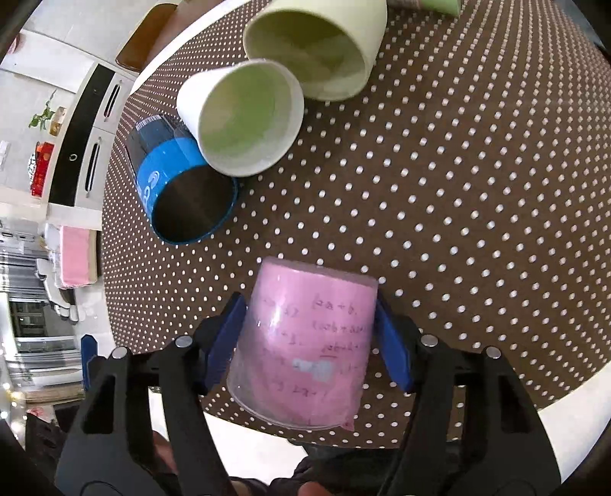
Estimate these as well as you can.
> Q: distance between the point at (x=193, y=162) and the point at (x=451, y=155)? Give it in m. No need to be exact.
0.16 meters
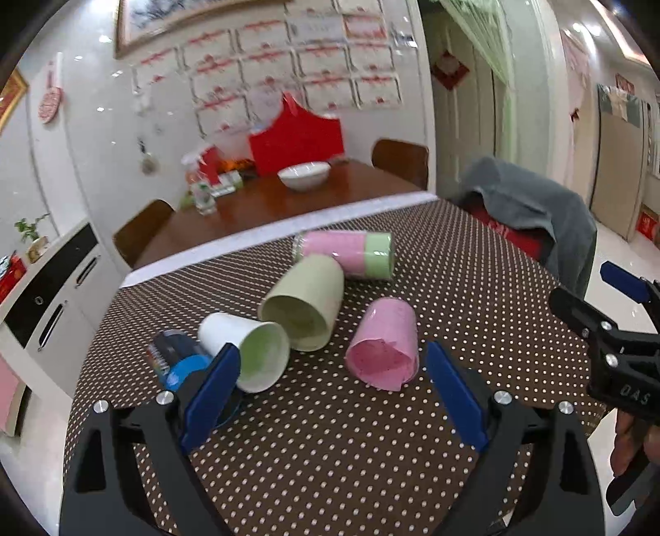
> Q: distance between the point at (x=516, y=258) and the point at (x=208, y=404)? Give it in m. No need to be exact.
0.46 meters
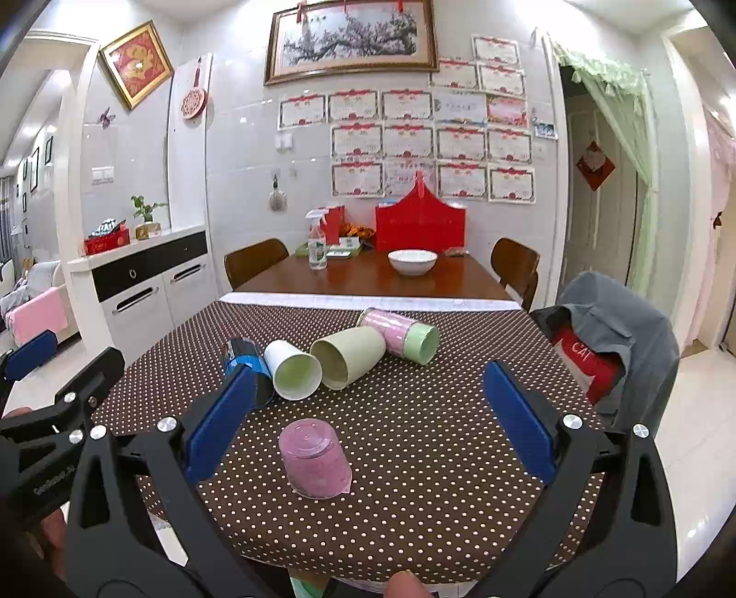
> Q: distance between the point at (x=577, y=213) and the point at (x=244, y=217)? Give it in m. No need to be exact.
2.59 meters
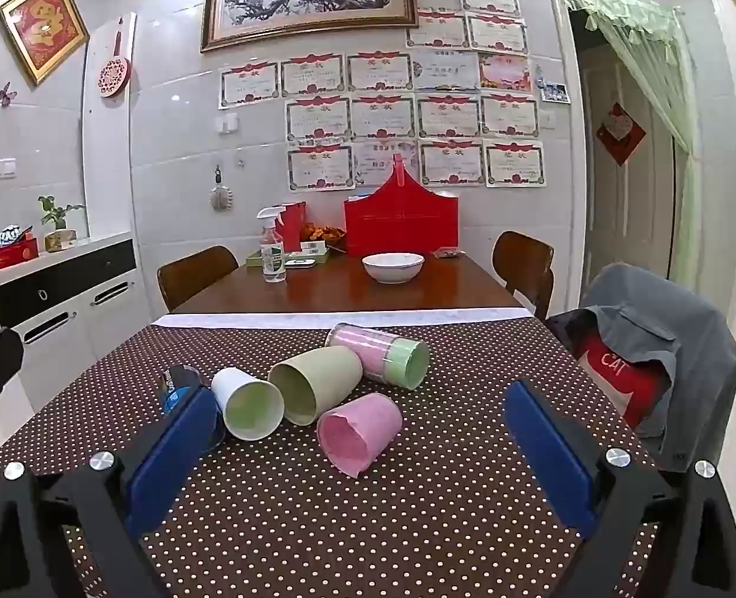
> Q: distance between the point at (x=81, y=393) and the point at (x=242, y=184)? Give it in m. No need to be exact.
1.22 meters
